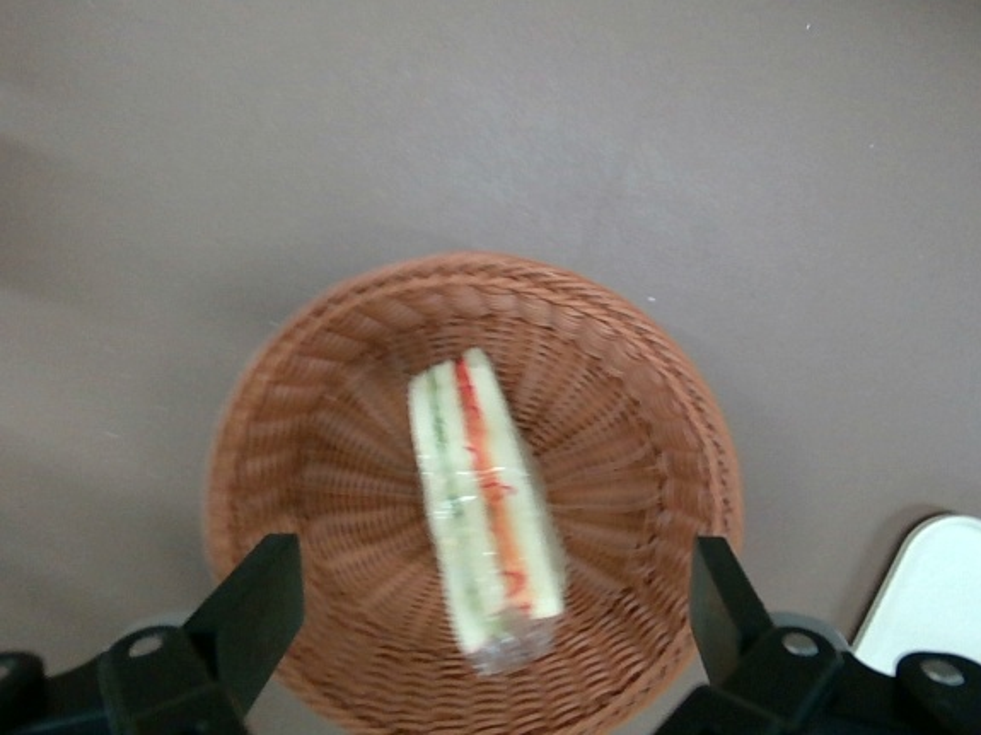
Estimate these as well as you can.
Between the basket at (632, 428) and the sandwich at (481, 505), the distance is 4.7in.
